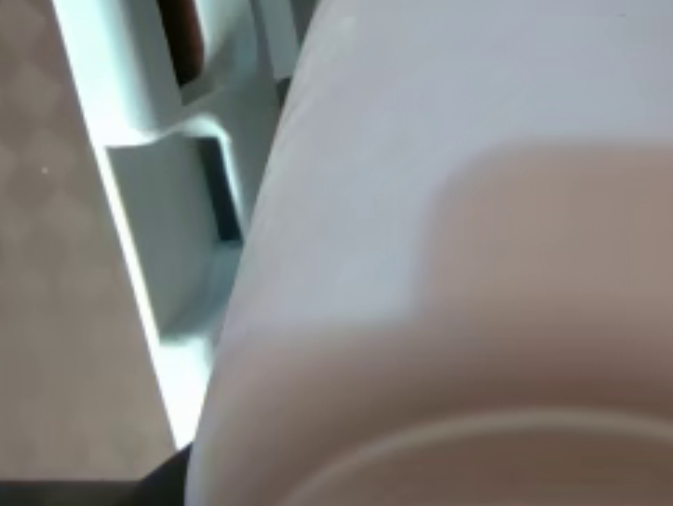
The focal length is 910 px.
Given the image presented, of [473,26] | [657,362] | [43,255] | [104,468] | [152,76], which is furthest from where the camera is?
[104,468]

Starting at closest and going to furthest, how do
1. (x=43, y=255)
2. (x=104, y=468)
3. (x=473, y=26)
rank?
(x=473, y=26) → (x=43, y=255) → (x=104, y=468)

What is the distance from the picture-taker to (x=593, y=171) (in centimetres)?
6.9

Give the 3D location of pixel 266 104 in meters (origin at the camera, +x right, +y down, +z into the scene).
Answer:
(-0.011, -0.026, 0.160)

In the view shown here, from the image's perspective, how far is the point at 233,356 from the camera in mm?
76

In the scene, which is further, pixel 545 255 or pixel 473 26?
pixel 473 26

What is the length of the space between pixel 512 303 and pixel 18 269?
234 millimetres

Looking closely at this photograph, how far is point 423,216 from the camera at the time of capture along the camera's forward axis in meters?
0.07

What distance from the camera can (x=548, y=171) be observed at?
2.72 inches

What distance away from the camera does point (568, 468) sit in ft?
0.21

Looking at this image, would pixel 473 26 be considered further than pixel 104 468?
No

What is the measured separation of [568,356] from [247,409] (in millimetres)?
24

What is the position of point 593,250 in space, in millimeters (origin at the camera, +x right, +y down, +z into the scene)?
(19, 0, 64)

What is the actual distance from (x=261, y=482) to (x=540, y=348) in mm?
23

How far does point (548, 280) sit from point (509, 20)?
32mm

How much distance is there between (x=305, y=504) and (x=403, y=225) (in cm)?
2.1

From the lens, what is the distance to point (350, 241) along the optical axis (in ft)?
0.24

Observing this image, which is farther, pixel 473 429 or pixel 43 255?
pixel 43 255

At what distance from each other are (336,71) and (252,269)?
0.02m

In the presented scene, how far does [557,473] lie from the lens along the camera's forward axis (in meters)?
0.06

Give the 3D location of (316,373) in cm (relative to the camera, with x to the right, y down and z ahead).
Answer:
(-0.1, 0.8, 6.7)

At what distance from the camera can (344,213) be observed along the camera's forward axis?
76 mm

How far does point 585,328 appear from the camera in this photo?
61mm
